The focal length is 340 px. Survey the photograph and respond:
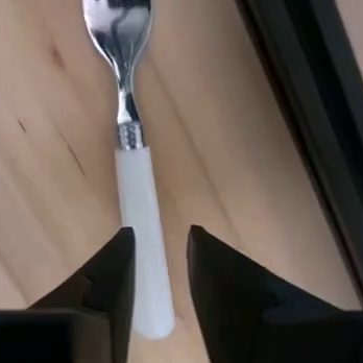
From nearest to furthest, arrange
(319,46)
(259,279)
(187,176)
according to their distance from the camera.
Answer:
1. (259,279)
2. (319,46)
3. (187,176)

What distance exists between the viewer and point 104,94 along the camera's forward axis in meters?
0.126

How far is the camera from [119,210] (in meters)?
0.138

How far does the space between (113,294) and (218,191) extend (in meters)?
0.083

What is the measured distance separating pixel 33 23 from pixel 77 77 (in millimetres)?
25

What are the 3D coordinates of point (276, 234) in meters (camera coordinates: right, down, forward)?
(0.038, 0.021, 0.144)

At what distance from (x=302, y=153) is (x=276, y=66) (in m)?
0.035

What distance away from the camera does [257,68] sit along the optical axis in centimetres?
12.7

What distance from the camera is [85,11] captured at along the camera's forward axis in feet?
0.378

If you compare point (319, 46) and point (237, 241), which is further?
point (237, 241)

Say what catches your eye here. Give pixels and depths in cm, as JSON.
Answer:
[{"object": "white handle", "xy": [142, 227], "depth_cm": 12.6}]

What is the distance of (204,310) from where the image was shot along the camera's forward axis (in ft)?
0.300

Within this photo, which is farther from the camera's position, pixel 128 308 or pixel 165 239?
pixel 165 239

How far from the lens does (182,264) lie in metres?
0.146

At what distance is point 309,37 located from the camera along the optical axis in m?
0.115

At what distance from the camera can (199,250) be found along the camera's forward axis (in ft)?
0.301

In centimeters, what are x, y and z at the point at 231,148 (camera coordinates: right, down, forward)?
(1.8, -1.3, 13.4)

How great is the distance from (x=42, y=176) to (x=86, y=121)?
29 millimetres
